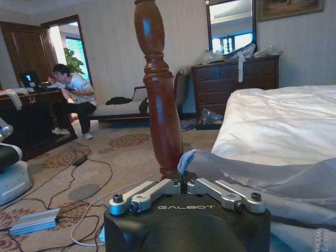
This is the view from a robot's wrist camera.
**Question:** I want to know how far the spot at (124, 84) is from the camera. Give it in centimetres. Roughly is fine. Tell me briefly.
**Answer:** The depth of the spot at (124, 84) is 397 cm.

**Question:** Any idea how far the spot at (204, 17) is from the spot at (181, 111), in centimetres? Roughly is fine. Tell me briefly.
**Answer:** The real-world distance between the spot at (204, 17) and the spot at (181, 111) is approximately 157 cm.

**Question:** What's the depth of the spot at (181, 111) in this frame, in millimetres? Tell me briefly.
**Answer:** The spot at (181, 111) sits 3739 mm from the camera.

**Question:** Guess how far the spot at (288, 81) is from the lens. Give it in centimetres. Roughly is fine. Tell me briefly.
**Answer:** The camera is separated from the spot at (288, 81) by 314 cm.

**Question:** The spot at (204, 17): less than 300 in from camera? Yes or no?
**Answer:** Yes.

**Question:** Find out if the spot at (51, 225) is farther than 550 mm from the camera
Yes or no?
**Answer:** Yes.

